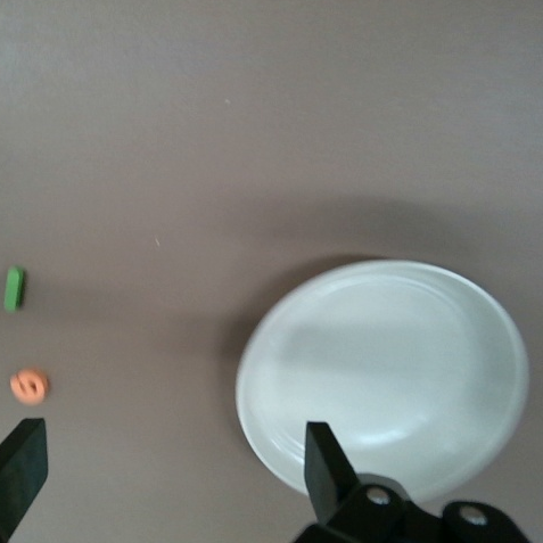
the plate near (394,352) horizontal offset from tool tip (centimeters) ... right by 14.9
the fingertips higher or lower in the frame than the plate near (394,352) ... lower
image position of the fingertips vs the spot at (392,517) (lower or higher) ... higher
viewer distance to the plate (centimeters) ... 32.2
